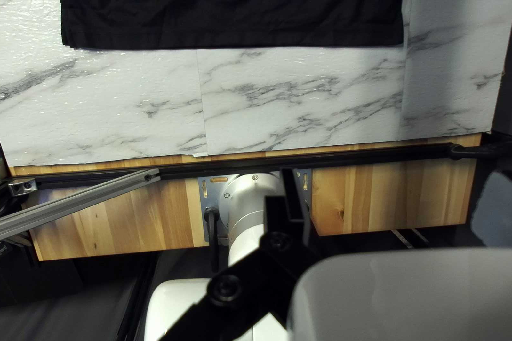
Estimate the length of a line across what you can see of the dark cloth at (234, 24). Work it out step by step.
Real size ≈ 47.1 cm
Edge pixels: (61, 24), (402, 24)
Size in the image = 402 - 61 = 341 px
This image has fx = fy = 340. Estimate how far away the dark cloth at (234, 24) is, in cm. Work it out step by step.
Depth = focal length * real size / size in the image = 340 * 47.1 / 341 = 47.0 cm
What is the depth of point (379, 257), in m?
0.079
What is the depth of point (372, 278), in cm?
7.4
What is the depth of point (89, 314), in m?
0.912
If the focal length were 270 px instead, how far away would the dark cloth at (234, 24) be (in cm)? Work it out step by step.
Depth = focal length * real size / size in the image = 270 * 47.1 / 341 = 37.3 cm
